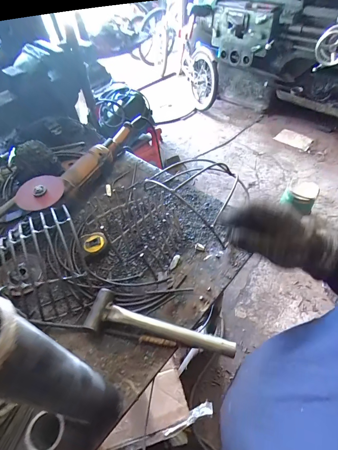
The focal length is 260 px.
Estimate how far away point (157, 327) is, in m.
0.416
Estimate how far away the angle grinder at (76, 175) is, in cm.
66.7
